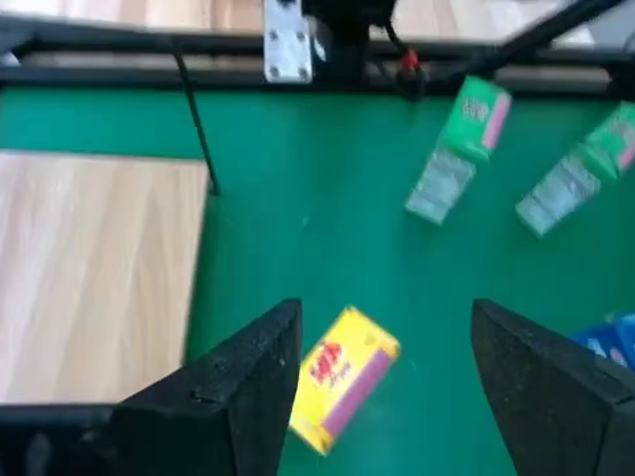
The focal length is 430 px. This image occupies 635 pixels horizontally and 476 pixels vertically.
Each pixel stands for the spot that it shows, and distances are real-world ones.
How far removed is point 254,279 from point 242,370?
1.060 feet

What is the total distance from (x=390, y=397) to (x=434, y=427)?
0.141 ft

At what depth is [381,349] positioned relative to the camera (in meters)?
0.245

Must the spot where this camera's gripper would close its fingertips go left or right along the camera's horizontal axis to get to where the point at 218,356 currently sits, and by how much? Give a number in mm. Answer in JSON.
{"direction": "left", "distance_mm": 35}

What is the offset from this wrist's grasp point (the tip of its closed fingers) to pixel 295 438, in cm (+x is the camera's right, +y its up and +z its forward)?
(-3.5, -13.8, 22.8)

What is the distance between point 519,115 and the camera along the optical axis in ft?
1.604

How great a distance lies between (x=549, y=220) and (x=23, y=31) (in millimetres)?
568

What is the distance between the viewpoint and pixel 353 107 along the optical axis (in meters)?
0.476

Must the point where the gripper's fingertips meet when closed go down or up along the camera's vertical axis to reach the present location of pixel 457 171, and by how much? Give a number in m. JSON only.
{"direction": "up", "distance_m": 0.074}

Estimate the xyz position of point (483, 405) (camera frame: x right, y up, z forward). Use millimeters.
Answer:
(142, -143, 354)

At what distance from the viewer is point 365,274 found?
0.396 meters

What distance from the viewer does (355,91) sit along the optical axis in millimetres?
484

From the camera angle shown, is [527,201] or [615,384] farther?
[527,201]

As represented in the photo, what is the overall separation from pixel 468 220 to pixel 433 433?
206mm

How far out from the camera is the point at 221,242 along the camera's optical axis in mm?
401

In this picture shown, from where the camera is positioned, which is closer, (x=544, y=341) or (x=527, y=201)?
(x=544, y=341)

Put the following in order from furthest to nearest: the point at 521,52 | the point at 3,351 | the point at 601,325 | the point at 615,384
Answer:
the point at 521,52, the point at 3,351, the point at 601,325, the point at 615,384

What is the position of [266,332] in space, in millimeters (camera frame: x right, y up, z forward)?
(-10, -19, 85)

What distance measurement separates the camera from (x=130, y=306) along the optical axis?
1.082ft

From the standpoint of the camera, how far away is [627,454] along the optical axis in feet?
0.170

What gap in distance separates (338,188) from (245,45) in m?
0.198

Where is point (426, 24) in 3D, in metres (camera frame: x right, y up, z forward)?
(0.137, 0.267, 0.527)

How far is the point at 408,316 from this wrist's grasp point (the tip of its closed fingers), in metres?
0.286

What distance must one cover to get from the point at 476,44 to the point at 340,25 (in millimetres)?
197

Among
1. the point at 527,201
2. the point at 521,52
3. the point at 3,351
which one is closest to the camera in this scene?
the point at 3,351

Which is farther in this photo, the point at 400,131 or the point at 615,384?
the point at 400,131

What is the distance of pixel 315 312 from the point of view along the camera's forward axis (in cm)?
37.9
